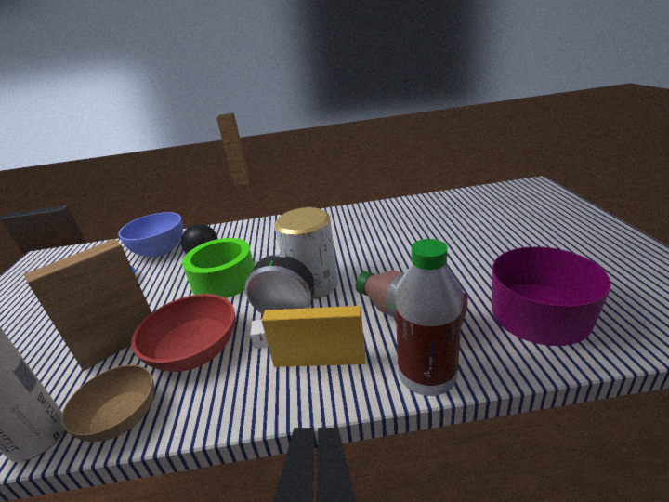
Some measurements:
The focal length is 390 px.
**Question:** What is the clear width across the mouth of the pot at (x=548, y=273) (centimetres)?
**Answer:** 11.4cm

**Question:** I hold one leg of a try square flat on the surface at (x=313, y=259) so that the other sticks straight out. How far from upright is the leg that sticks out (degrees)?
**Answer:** 90 deg

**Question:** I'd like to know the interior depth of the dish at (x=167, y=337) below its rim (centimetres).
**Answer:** 2.8cm

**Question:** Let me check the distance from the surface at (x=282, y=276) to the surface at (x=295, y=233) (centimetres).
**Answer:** 5.7cm

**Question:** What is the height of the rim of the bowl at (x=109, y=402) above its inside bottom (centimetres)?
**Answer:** 2.7cm

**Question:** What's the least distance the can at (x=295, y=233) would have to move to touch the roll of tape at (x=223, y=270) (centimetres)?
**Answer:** 5.9cm

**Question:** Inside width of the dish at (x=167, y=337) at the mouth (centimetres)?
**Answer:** 11.2cm

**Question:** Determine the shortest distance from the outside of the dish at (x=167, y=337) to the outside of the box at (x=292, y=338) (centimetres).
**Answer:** 5.3cm

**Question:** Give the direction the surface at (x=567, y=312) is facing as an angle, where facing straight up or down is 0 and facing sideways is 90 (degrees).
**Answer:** 87 deg

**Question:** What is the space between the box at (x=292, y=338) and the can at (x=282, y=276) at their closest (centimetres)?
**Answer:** 5.5cm

